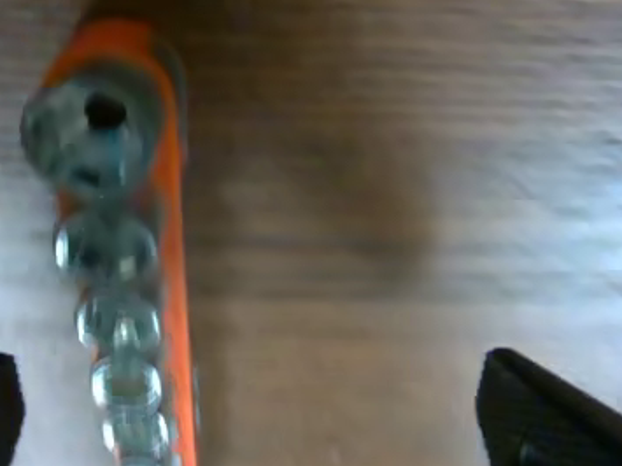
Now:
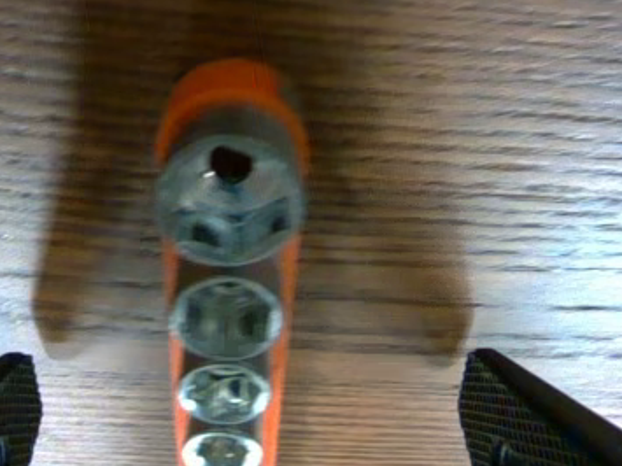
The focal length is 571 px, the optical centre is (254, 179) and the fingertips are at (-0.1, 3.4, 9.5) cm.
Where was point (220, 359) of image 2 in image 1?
[110, 290]
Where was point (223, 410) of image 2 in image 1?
[128, 347]
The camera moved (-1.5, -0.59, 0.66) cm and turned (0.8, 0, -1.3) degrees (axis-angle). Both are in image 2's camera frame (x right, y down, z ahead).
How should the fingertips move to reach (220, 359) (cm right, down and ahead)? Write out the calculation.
In image 1: (110, 290)
Lens distortion: small
Corrected for the turn = (110, 290) rotated by (-0.8, 0, 1.3) degrees = (107, 295)
Parallax in x = 107 - 220 = -113 px
Pixels from centre = 107 - 254 = -147 px
Depth = (focal length × move right - pixels from centre × move ahead) / parallax = (571 × (-1.5) - (-147) × 0.66) / (-113) = (-856.5 - (-97.02)) / (-113) = -759.48 / (-113) = 6.7 cm
Right of the camera = (x - centre x) × depth / focal length = (220 - 254) × 6.7 / 571 = -0.4 cm
Down from the camera = (y - centre y) × depth / focal length = (359 - 179) × 6.7 / 571 = 2.1 cm
From the fingertips = (right, down, depth) - fingertips = (-0.4, 2.1, 6.7) - (-0.1, 3.4, 9.5) = (-0.3, -1.3, -2.8) cm
Between the fingers? no
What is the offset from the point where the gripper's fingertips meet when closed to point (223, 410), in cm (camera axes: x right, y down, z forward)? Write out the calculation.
In image 1: (128, 347)
Lens distortion: small
Corrected for the turn = (128, 347) rotated by (-0.8, 0, 1.3) degrees = (124, 353)
Parallax in x = 124 - 223 = -99 px
Pixels from centre = 124 - 254 = -130 px
Depth = (focal length × move right - pixels from centre × move ahead) / parallax = (571 × (-1.5) - (-130) × 0.66) / (-99) = (-856.5 - (-85.8)) / (-99) = -770.7 / (-99) = 7.8 cm
Right of the camera = (x - centre x) × depth / focal length = (223 - 254) × 7.8 / 571 = -0.4 cm
Down from the camera = (y - centre y) × depth / focal length = (410 - 179) × 7.8 / 571 = 3.2 cm
From the fingertips = (right, down, depth) - fingertips = (-0.4, 3.2, 7.8) - (-0.1, 3.4, 9.5) = (-0.3, -0.2, -1.7) cm
Between the fingers? yes
